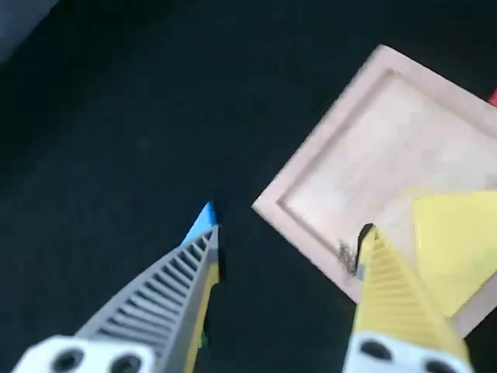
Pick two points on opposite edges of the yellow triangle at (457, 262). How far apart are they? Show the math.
Actual size: about 5.6 cm
Edge pixels: (453, 194), (461, 308)
Size in pixels = sqrt((461 - 453)^2 + (308 - 194)^2) = 114 px
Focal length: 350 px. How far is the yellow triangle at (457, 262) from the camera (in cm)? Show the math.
Depth = focal length * actual size / size in pixels = 350 * 5.6 / 114 = 17.2 cm
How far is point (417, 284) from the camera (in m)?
0.10
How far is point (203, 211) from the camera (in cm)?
21.4
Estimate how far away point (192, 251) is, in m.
0.12
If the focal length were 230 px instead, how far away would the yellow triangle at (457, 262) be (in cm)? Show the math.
Depth = focal length * actual size / size in pixels = 230 * 5.6 / 114 = 11.3 cm
